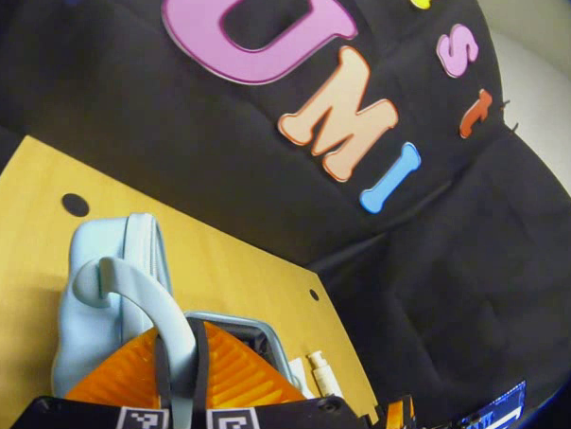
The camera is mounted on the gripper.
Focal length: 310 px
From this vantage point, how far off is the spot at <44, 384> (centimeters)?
20.5 cm
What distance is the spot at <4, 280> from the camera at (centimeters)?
24.2 cm
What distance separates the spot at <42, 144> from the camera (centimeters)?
44.7 cm
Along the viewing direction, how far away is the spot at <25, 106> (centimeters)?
36.3 cm
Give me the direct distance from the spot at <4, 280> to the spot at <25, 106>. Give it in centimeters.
37.4 cm
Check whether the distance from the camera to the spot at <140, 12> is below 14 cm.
no
